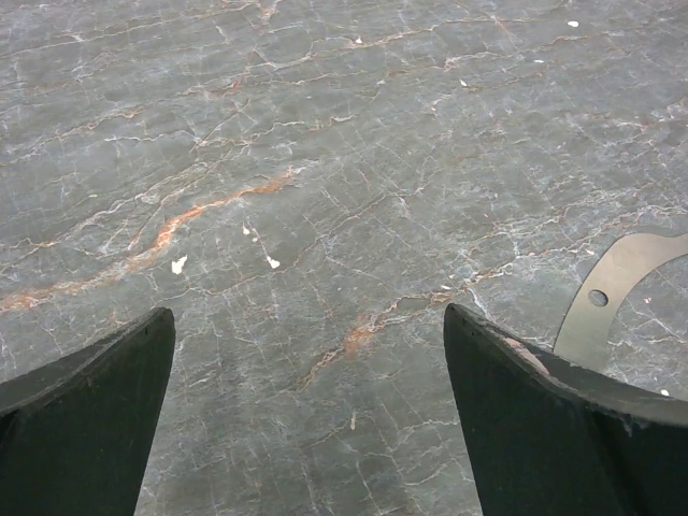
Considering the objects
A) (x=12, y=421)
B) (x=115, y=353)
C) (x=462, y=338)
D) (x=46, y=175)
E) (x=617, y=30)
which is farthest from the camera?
(x=617, y=30)

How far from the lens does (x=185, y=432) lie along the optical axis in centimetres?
18.8

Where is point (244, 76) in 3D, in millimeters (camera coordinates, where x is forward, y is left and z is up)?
(301, 66, 119)

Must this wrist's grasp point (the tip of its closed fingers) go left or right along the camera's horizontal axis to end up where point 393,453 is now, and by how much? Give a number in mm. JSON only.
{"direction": "right", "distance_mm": 32}

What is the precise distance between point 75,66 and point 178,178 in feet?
0.429

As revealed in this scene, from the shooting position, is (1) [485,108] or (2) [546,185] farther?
(1) [485,108]

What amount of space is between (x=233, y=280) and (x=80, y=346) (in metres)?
0.076

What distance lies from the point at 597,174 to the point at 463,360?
192mm

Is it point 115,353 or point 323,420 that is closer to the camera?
point 115,353

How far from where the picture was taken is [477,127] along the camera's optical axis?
286mm

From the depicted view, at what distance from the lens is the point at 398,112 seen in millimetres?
290

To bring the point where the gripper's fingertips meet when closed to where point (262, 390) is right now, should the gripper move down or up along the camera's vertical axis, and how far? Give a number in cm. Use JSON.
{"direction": "down", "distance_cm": 3.8}

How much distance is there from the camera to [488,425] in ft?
0.378

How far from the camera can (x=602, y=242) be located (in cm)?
24.8

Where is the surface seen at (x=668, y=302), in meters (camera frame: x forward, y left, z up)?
(0.231, -0.155, -0.021)

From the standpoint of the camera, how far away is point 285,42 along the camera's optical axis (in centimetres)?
32.1

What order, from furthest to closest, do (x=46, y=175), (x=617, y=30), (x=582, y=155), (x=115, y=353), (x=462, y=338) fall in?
(x=617, y=30)
(x=582, y=155)
(x=46, y=175)
(x=462, y=338)
(x=115, y=353)

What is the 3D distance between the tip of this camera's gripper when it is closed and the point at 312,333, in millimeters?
67

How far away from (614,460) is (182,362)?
175 mm

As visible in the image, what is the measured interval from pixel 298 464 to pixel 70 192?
19.0cm

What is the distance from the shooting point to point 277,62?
0.310 m

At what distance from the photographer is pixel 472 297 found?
227mm

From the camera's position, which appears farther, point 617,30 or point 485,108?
point 617,30

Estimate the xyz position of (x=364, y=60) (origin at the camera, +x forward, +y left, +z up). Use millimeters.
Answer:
(314, -14, 133)

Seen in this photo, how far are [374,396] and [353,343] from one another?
0.025m

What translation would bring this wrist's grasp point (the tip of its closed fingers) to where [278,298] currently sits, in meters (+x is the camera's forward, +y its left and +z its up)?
(0.073, 0.020, 0.000)

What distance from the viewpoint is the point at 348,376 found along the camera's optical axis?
0.204 metres
